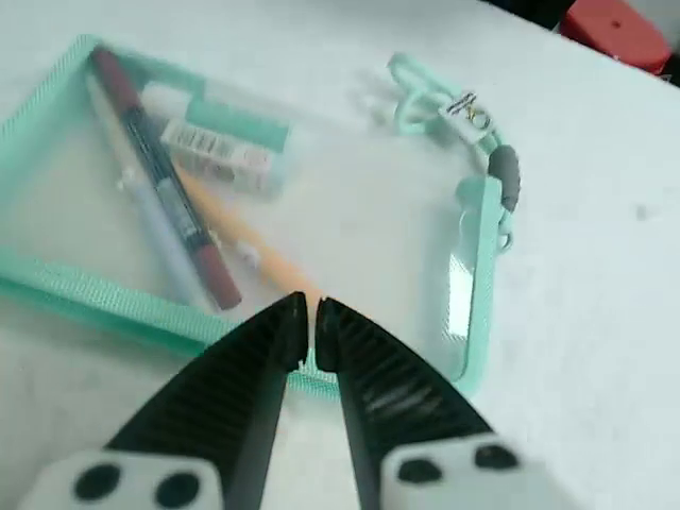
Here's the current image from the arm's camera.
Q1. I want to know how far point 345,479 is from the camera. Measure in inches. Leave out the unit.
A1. 7.4

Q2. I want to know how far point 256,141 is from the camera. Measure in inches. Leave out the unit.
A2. 10.9

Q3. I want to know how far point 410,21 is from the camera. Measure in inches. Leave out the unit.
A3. 15.1

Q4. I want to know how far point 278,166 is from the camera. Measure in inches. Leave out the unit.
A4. 10.7

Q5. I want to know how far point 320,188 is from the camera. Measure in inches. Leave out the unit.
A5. 10.6

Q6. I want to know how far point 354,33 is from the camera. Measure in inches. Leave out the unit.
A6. 14.0

